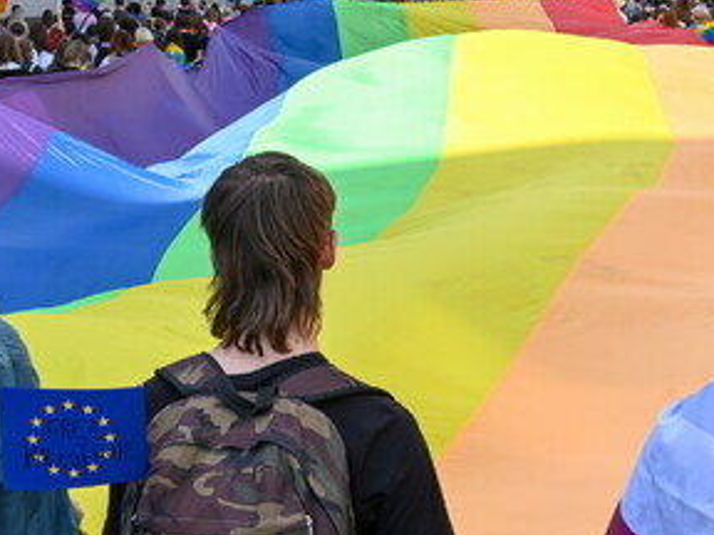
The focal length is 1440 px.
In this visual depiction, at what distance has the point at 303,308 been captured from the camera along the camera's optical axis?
2429 mm

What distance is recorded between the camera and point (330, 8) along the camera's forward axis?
12.4 meters

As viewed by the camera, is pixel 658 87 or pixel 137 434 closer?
pixel 137 434

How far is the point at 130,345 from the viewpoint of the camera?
13.1 ft

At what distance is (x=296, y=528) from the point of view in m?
2.21

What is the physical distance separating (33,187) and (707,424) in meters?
4.73

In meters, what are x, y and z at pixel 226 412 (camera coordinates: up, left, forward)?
(-0.23, 0.20, 2.29)

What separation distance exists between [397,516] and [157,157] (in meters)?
6.82

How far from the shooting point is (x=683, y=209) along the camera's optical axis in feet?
16.0

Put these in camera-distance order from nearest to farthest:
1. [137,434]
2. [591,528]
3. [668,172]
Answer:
[137,434]
[591,528]
[668,172]

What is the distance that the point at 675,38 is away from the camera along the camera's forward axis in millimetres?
11794

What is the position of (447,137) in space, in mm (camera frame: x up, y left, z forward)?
(580, -409, 6471)

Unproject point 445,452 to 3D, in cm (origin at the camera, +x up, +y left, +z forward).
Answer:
(-48, -23, 373)

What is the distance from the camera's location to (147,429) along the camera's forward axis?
2355mm

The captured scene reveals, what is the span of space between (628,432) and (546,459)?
249mm

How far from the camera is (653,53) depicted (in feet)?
23.8

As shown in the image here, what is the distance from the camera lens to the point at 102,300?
15.5 ft

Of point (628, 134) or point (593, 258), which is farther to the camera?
point (628, 134)

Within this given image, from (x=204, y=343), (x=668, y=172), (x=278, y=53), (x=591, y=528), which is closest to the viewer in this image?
(x=591, y=528)

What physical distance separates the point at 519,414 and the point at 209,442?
5.78 feet

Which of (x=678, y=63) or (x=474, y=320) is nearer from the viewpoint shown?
(x=474, y=320)

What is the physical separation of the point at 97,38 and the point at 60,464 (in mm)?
12771

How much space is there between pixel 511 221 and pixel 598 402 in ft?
3.71
